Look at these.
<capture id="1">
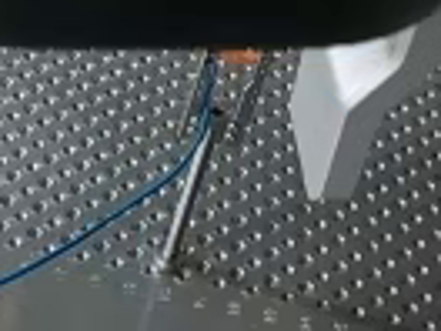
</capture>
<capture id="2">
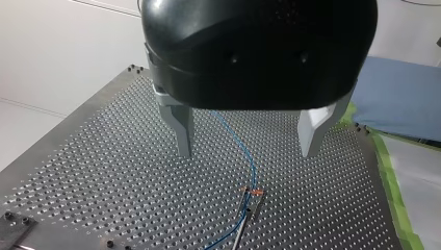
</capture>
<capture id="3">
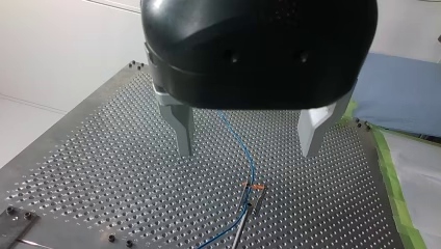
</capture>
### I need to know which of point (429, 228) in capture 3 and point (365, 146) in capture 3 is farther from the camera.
point (365, 146) in capture 3

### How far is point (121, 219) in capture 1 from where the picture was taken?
approximately 60.6 cm

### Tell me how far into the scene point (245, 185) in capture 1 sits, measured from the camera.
approximately 64.8 cm

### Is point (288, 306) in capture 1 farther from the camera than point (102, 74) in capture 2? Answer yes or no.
no

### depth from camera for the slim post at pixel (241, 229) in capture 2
approximately 48.8 cm

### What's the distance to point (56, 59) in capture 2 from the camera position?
approximately 164.5 cm

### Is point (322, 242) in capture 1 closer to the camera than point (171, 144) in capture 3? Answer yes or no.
yes

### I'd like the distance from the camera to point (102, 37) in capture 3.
approximately 154.5 cm

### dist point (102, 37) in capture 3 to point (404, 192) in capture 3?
approximately 142.6 cm

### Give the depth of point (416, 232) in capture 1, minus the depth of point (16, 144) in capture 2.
-96.5 cm

